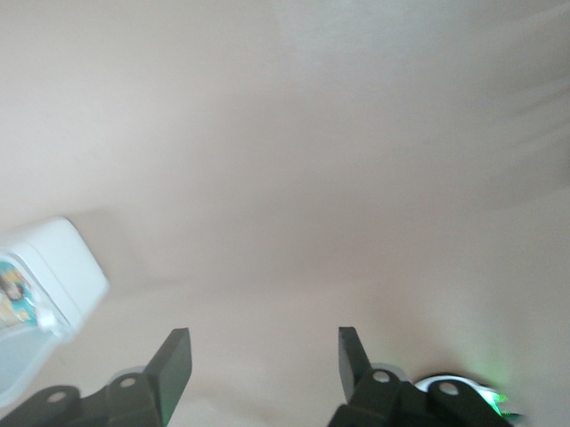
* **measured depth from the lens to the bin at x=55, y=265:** 47.4 centimetres
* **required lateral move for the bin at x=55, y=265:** Left
